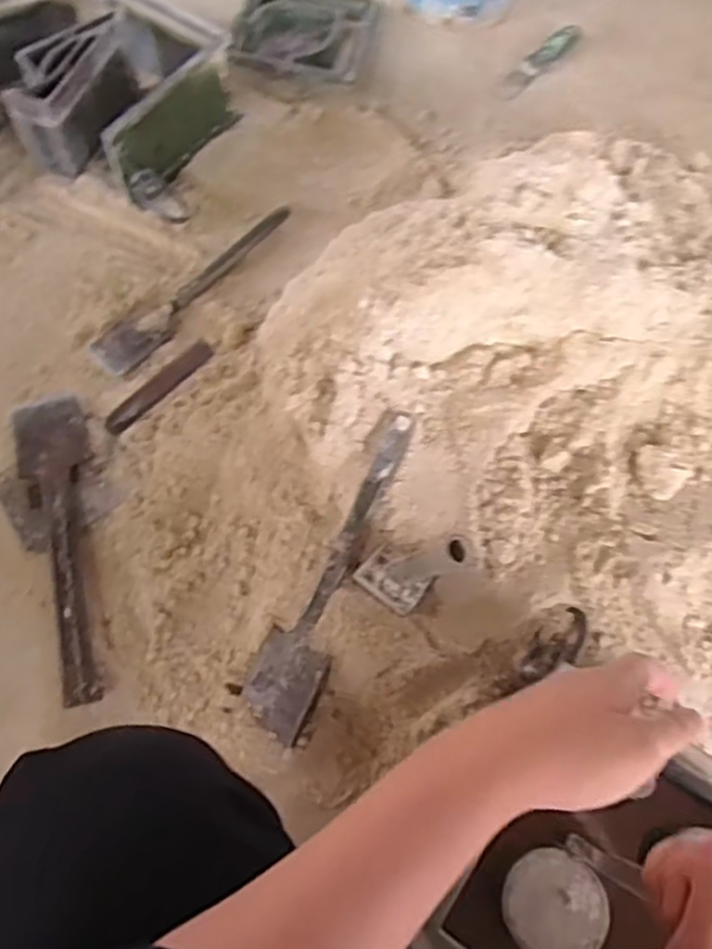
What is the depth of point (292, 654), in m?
0.687
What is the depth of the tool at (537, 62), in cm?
104.7
